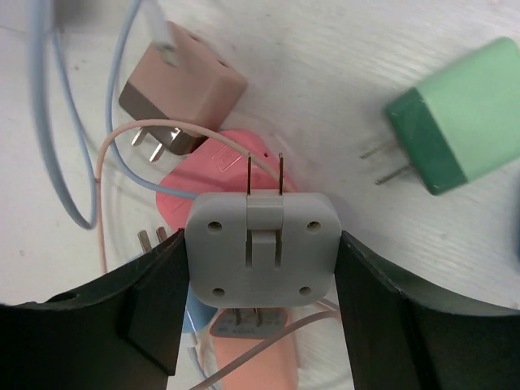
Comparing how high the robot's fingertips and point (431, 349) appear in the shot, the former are higher.
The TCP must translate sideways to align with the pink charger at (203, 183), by 3.0 centimeters to the left.
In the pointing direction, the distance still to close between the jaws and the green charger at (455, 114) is 1.2 centimeters.
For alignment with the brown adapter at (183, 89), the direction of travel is left.
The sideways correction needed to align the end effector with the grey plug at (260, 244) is 0.1 centimeters to the left.
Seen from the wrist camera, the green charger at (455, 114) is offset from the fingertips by 6.7 centimeters to the right.
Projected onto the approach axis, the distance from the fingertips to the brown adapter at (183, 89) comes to 4.2 centimeters.
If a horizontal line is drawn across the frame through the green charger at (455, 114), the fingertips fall below it.
